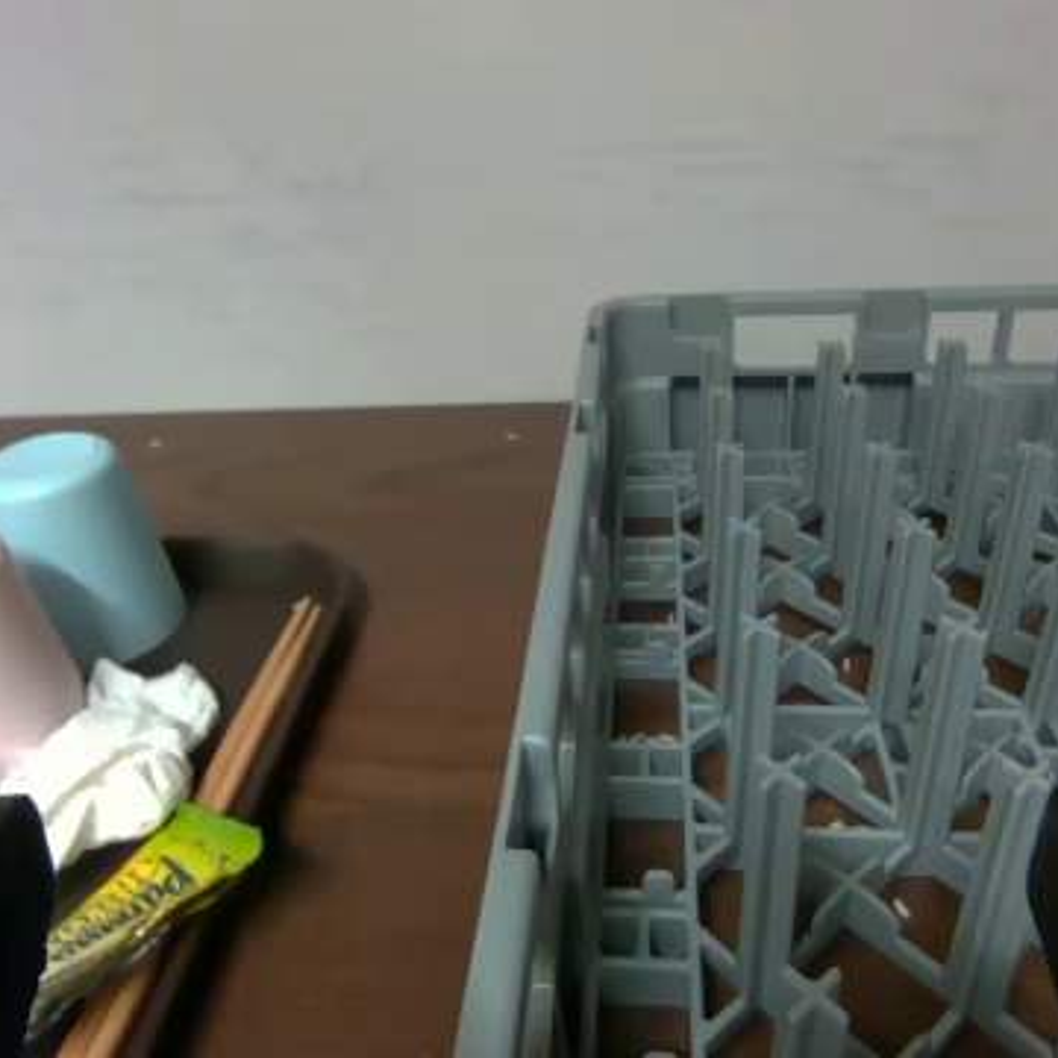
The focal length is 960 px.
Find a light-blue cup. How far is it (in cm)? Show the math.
Pixel: (57, 498)
Endpoints: (21, 442), (142, 653)
Size in pixels = √((142 − 21)² + (653 − 442)²) = 243 px
Real size ≈ 10.0 cm
Depth = focal length × real size / size in pixels = 960 × 10.0 / 243 = 39.5 cm
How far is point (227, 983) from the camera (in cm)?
27.1
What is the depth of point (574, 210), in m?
0.557
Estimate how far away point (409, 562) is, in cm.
45.8
